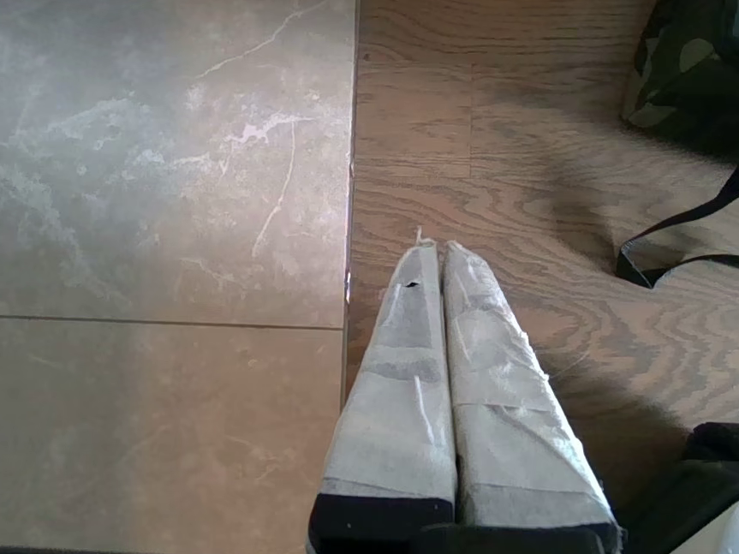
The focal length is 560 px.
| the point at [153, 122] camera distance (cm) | 62.8 |
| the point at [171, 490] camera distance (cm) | 58.9 |
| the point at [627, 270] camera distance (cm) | 60.0 |
